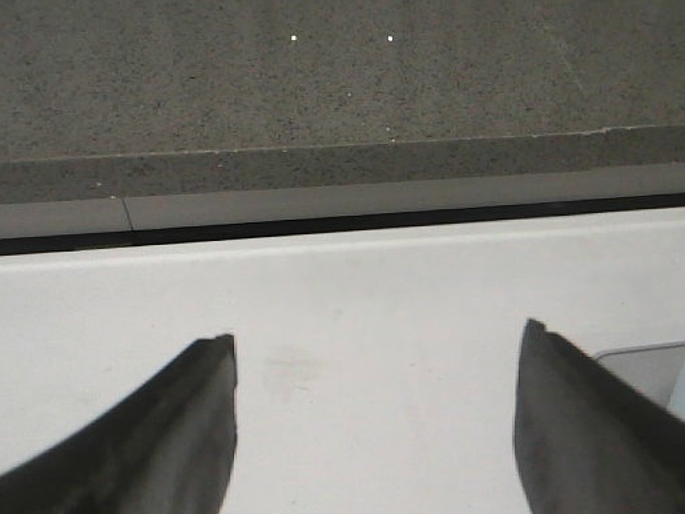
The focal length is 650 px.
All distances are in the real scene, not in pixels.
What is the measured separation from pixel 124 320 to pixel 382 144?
224 mm

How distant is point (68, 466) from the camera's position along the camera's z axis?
0.08 meters

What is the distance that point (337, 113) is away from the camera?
495 millimetres

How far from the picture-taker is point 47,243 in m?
0.52

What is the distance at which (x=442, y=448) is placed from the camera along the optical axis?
1.362ft

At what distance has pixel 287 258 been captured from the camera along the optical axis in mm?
521

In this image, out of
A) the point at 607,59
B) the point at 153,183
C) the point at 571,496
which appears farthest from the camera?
the point at 607,59

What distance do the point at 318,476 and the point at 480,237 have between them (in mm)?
239

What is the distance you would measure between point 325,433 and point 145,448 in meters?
0.35

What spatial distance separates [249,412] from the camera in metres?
0.43

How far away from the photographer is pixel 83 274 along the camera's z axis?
506 mm

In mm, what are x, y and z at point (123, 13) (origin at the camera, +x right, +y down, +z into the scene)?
(-198, -220, 596)

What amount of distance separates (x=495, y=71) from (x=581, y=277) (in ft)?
0.61

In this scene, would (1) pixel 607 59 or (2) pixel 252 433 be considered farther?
(1) pixel 607 59

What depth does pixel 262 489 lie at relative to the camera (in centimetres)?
39.8

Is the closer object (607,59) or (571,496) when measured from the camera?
(571,496)

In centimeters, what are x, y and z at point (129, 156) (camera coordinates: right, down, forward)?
(-14.7, -7.0, 45.9)

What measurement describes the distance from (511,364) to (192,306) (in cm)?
23.3

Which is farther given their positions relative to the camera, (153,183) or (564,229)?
(564,229)

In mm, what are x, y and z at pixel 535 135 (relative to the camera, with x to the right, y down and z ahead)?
(145, -91, 481)

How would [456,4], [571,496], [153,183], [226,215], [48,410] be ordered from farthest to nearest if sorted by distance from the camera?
[456,4]
[226,215]
[153,183]
[48,410]
[571,496]

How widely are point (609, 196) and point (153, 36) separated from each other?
16.54 inches

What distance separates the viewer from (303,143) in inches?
18.51
